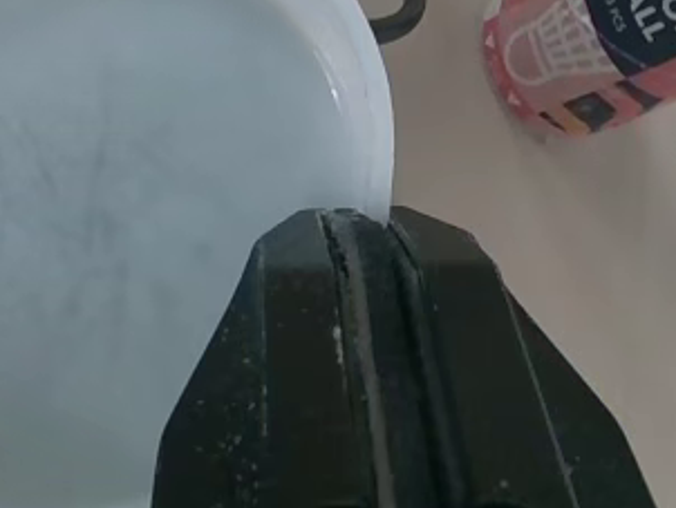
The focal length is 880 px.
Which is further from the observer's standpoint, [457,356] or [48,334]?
[48,334]

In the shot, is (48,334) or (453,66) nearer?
(48,334)

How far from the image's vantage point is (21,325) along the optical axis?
0.10 metres

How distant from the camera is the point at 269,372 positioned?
0.07m

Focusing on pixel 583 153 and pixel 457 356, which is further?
pixel 583 153

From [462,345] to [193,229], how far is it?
0.05m

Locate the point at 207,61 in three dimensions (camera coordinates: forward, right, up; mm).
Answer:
(107, -16, 24)

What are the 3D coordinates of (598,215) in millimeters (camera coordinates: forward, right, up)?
(328, 94, 14)

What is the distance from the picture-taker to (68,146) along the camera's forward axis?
107mm

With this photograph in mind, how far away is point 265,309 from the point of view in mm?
70

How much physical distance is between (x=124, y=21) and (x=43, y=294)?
3.5cm

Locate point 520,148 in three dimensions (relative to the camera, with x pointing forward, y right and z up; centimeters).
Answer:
(31.5, 6.4, 3.8)

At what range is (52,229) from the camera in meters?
0.11

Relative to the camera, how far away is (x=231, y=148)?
10.9 cm

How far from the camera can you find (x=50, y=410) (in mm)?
104

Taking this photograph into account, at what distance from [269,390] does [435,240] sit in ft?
0.08

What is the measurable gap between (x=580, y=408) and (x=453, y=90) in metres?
0.25

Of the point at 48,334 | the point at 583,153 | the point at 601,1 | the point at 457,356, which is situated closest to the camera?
the point at 457,356

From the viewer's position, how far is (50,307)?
107 mm

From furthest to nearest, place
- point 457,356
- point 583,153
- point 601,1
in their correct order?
point 583,153
point 601,1
point 457,356

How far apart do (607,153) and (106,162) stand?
0.26m

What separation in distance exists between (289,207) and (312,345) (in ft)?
0.14

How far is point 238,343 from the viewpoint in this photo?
0.228ft
